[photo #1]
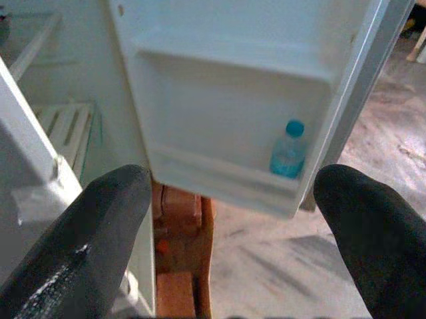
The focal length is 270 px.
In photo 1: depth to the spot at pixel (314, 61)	0.365 m
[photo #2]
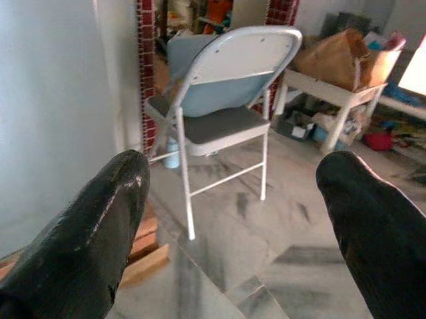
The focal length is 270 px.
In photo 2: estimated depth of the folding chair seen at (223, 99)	0.949 m
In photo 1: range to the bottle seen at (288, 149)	0.460 m
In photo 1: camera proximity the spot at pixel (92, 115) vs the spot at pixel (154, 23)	the spot at pixel (154, 23)
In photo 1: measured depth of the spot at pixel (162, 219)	0.783 m
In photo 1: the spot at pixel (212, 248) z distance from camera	0.851 m
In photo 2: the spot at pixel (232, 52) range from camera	0.721 m
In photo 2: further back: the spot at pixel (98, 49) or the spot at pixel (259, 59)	the spot at pixel (259, 59)
